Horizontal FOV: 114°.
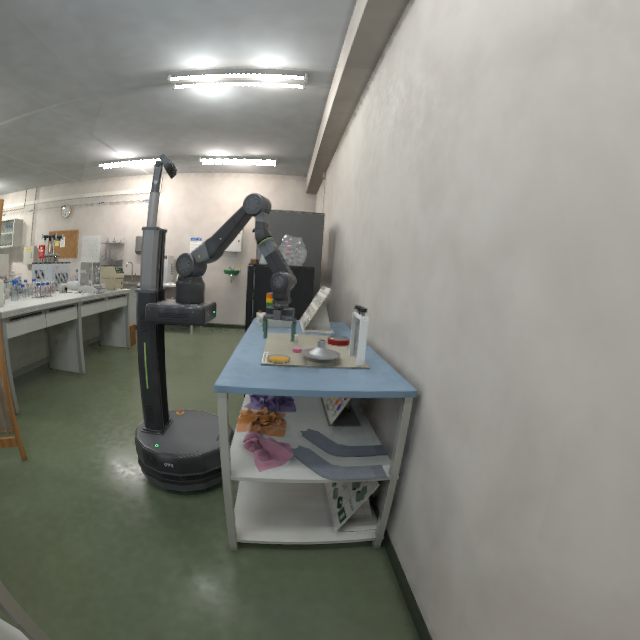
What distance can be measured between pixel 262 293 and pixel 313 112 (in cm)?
212.4

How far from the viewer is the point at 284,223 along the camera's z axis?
2997mm

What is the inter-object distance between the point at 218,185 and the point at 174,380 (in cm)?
392.1

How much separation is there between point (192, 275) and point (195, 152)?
3.849 m

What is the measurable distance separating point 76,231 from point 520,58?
7232mm

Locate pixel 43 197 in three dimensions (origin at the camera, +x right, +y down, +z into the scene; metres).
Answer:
(-6.061, -2.685, 4.836)

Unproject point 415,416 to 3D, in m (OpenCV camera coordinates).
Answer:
(0.330, 0.333, 1.044)

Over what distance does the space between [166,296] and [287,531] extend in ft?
17.539

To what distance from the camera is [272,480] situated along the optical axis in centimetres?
102.0

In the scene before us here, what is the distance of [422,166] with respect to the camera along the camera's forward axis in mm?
1051

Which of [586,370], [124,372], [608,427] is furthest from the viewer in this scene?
[124,372]

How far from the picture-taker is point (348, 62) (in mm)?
1624

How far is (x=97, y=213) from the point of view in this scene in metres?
5.101

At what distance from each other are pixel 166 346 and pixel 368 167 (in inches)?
140.88

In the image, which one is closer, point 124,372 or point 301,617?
point 301,617

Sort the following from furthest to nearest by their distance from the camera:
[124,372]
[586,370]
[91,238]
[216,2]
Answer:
[91,238] > [124,372] > [216,2] > [586,370]

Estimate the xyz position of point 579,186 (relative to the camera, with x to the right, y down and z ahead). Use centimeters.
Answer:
(43.8, -22.5, 38.5)

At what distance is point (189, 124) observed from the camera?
10.441ft

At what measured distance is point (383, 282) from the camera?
1507mm

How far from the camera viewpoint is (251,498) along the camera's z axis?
1.330 meters

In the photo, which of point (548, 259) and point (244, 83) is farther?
point (244, 83)

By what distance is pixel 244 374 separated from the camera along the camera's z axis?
1.061m

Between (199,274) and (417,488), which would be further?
(199,274)
